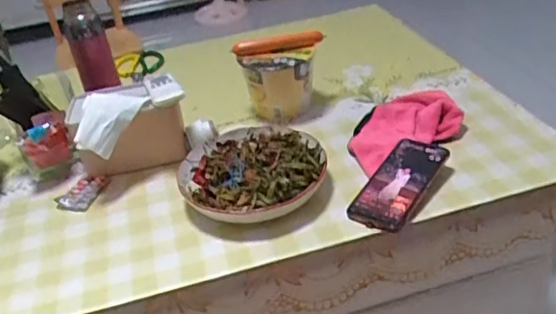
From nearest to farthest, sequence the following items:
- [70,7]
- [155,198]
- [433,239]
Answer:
[433,239], [155,198], [70,7]

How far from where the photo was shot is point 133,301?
643 millimetres

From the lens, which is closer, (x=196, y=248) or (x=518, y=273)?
(x=196, y=248)

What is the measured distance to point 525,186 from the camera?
2.409 feet

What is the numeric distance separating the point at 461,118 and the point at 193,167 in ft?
1.382

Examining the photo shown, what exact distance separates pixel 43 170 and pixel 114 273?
296 millimetres

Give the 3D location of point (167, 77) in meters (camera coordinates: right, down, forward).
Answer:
(-0.178, -0.128, 0.883)

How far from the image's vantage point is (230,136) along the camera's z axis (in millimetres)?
878

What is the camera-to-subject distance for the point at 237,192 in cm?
75.4

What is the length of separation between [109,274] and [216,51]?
0.475 metres

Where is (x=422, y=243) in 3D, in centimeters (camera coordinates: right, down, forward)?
(19.0, 11.3, 72.0)

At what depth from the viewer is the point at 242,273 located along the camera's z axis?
2.173 ft

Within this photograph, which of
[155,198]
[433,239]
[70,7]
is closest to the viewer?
[433,239]

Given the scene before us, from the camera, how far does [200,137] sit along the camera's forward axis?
2.919 feet

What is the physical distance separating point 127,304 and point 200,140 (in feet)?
1.066

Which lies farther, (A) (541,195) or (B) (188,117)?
(B) (188,117)

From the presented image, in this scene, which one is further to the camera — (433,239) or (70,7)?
(70,7)

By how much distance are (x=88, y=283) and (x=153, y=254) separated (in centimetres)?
8.5

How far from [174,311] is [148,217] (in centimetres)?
15.4

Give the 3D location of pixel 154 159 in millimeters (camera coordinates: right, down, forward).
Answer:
(-196, 4, 870)

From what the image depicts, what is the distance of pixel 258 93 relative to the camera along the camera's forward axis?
0.960 m

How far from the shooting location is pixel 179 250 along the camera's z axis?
70.1cm

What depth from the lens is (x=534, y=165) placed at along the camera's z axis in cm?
77.8
